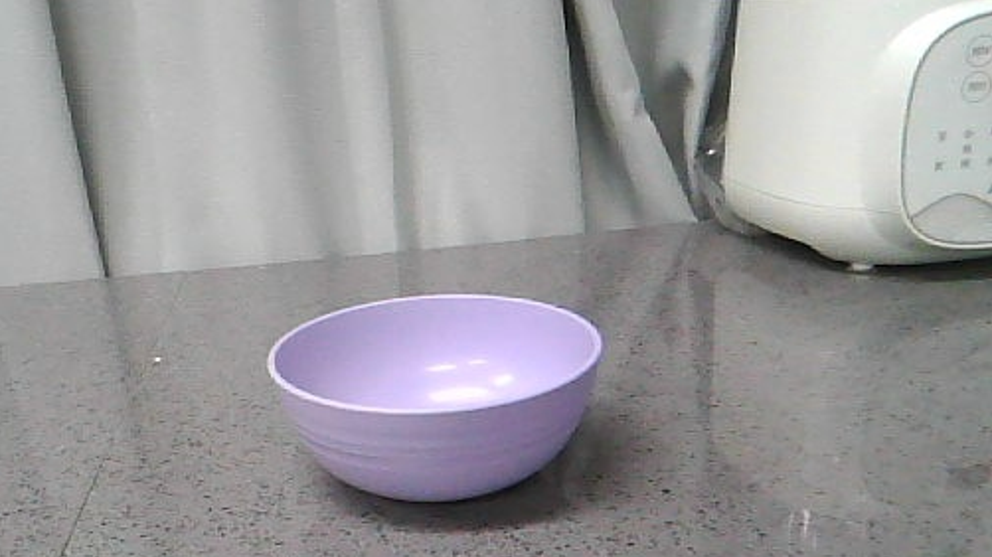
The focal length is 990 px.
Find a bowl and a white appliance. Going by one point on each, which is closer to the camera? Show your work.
Bowl: at (437, 392), depth: about 44.9 cm
White appliance: at (864, 111), depth: about 56.8 cm
Comparison: 44.9 < 56.8
Answer: bowl
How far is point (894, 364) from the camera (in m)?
0.49
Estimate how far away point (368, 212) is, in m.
0.78
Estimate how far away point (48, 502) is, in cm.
42.6
